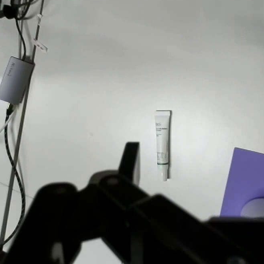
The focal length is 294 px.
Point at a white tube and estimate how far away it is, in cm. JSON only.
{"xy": [163, 140], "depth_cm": 59.3}
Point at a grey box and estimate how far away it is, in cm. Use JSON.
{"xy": [15, 80], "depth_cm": 68.5}
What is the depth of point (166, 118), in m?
0.59
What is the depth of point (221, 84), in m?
0.56
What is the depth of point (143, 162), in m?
0.63
